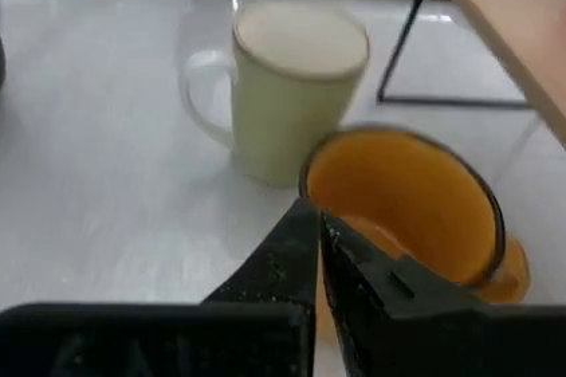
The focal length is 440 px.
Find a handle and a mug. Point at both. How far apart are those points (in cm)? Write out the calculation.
Handle: pixel (208, 61), depth ≈ 28.0 cm
Mug: pixel (295, 69), depth ≈ 25.9 cm
Difference across the image ≈ 5.5 cm
Depth difference = 28.0 - 25.9 = 2.1 cm
Straight-line distance = sqrt(difference across the image^2 + depth difference^2) = sqrt(5.5^2 + 2.1^2) = 5.9 cm
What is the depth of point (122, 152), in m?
0.350
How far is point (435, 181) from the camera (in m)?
0.267
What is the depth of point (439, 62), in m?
0.510
